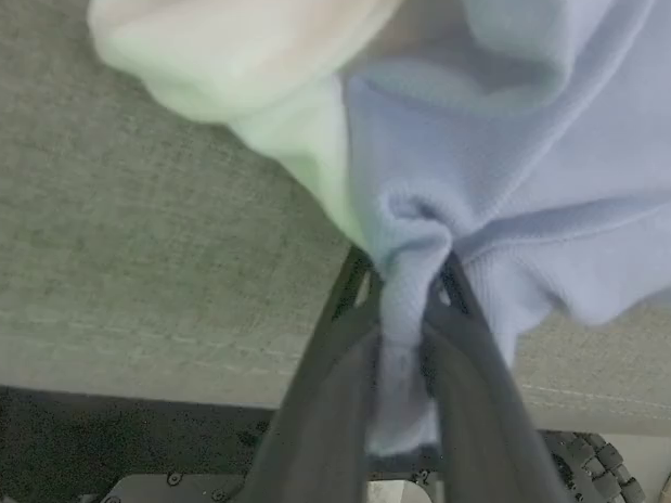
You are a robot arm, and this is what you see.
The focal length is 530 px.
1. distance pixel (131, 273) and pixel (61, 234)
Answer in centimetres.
1.4 cm
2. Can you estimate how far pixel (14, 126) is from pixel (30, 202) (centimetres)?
1.3 cm
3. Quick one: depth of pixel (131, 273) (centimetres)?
10.5 cm
